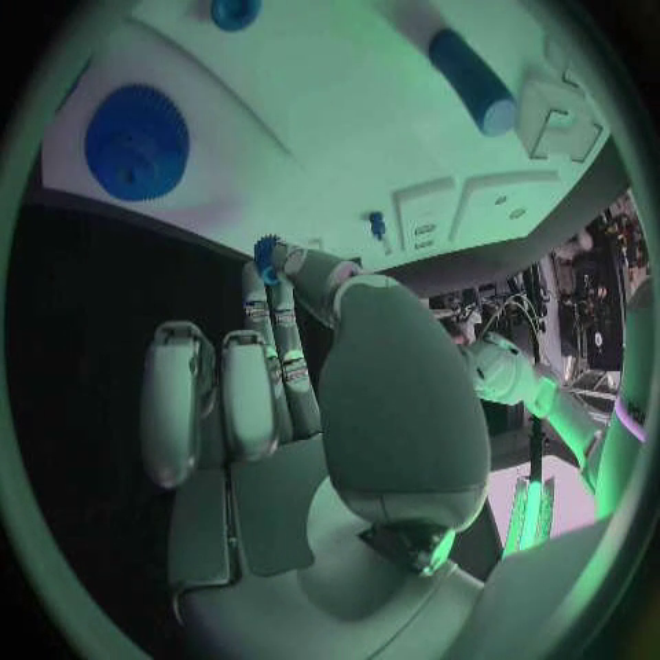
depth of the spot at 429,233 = 7 inches
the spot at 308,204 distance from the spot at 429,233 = 5 inches
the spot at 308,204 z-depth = 5 inches
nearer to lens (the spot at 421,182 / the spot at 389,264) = The spot at 421,182
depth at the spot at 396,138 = 3 inches
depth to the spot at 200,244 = 6 inches
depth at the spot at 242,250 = 7 inches
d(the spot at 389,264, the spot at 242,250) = 9 inches
